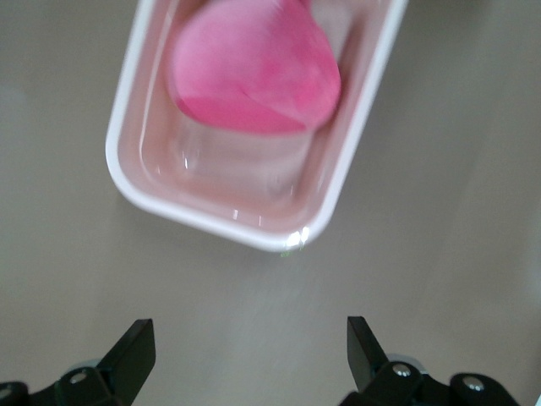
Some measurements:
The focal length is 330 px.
<question>Along the approach direction, how far must the gripper still advance to reach the tub located at column 254, row 233? I need it in m.</question>
<answer>0.168 metres</answer>
